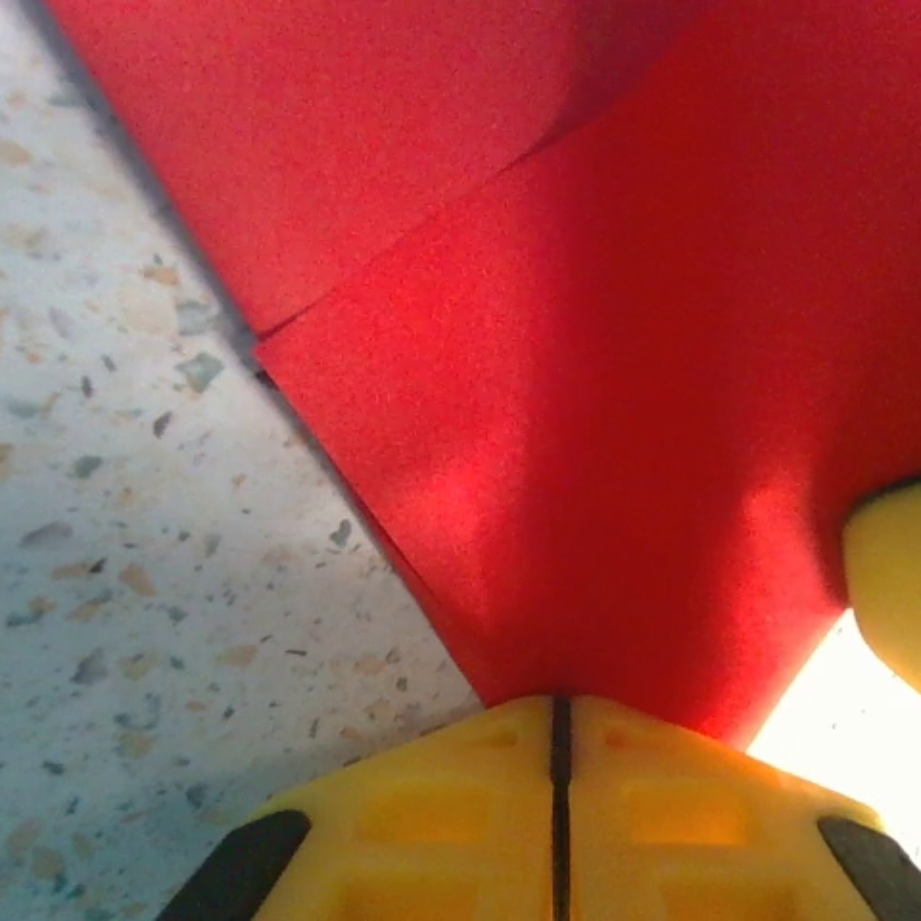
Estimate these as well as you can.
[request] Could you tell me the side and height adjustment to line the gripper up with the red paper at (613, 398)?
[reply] right by 0.5 cm and up by 4.4 cm
